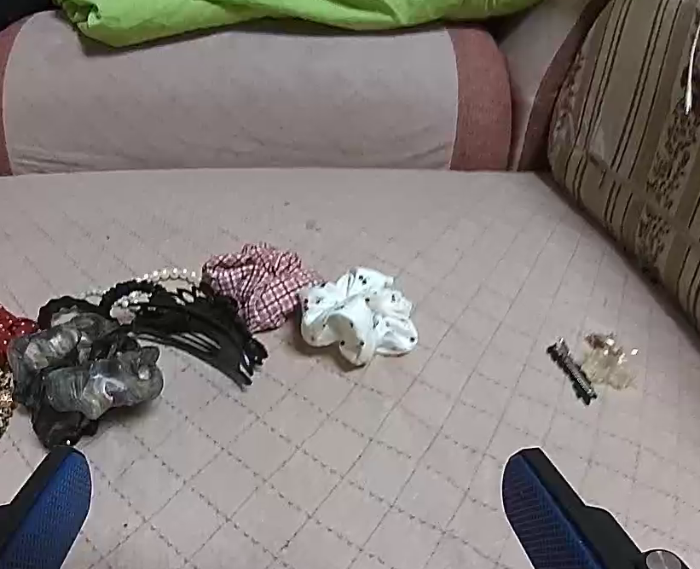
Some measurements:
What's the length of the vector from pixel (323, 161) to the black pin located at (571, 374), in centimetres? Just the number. 43.5
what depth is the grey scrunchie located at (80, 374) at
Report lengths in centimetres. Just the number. 26.3
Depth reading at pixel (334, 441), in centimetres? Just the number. 31.4
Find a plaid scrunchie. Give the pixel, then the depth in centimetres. (260, 280), 39.8 cm
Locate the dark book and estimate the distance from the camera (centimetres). No dark book visible.
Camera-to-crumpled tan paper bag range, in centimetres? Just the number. Crumpled tan paper bag not found.
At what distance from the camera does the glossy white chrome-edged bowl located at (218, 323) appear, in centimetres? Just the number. Glossy white chrome-edged bowl not found.
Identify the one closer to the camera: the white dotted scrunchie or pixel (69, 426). pixel (69, 426)
